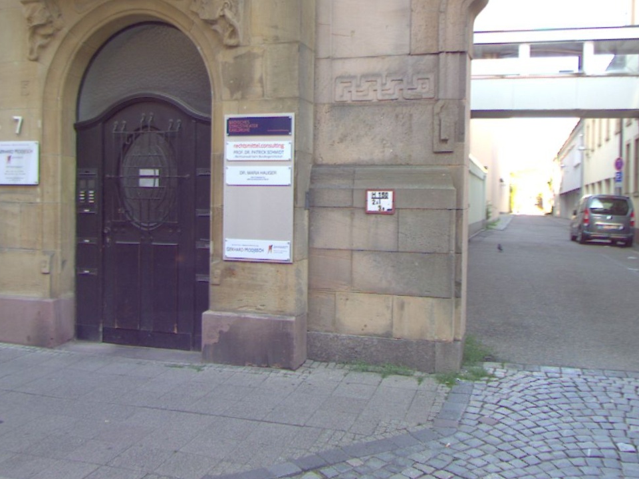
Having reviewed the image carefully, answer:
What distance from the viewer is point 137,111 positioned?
6.14 m

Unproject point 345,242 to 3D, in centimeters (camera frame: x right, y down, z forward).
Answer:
(22, 3, 558)

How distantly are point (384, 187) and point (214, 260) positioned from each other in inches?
61.4

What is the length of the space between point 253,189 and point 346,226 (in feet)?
2.75

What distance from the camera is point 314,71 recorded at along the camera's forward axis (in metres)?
5.67

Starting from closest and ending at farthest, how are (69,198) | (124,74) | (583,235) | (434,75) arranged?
(434,75) < (69,198) < (124,74) < (583,235)

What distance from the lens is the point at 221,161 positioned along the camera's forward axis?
5.57 metres

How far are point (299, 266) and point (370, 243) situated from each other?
25.1 inches

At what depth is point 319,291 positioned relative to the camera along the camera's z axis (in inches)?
223

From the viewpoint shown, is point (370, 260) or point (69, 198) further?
point (69, 198)

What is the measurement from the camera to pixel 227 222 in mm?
5488

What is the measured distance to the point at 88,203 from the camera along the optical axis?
6358mm

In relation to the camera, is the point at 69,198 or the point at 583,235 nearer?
the point at 69,198

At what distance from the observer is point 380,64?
5.51 m

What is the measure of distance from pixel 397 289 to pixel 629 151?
24501 millimetres

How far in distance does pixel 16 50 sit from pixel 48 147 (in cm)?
95

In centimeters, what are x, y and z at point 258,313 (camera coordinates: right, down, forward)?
(-51, 59, 551)

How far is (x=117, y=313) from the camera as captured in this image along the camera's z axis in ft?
20.5

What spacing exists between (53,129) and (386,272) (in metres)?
3.44

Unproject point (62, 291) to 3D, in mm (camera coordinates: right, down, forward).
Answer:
(-2530, 488, 6415)

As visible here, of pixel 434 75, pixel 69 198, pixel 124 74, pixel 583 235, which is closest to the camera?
pixel 434 75

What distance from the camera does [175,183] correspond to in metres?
6.05
